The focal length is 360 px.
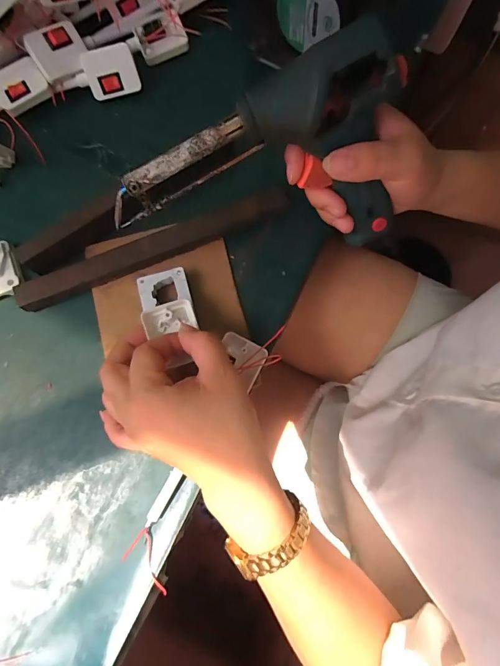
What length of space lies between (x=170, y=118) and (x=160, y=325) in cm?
20.4

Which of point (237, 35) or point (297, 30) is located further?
point (237, 35)

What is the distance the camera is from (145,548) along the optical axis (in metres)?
0.262

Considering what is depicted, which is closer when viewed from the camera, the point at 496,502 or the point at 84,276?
the point at 496,502

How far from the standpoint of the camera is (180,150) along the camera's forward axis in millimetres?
217

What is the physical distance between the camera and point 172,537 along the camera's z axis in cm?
26.2

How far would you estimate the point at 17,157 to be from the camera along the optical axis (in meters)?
0.337

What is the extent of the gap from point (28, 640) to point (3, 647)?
18 millimetres

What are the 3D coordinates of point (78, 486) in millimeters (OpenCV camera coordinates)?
(-129, 115, 272)

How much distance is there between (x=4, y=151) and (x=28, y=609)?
364mm

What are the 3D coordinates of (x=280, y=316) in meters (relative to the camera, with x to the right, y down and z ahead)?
(0.025, -0.014, 0.301)

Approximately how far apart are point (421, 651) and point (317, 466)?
180 mm

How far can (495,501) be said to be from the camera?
0.518 ft

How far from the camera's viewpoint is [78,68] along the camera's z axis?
33.2 centimetres

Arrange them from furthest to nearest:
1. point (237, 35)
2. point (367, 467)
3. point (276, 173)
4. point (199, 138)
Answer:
1. point (237, 35)
2. point (276, 173)
3. point (367, 467)
4. point (199, 138)

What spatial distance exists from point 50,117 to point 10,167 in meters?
0.061

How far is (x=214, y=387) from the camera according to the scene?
0.719 ft

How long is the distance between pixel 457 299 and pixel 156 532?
1.259 ft

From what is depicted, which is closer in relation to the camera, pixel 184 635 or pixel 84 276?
pixel 84 276

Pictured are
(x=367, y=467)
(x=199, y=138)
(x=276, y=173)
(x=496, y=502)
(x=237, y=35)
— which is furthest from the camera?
(x=237, y=35)

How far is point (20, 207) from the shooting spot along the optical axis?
0.325m

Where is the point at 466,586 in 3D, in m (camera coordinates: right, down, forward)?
(0.096, 0.112, 0.160)

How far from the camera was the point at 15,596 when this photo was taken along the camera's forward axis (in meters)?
0.256
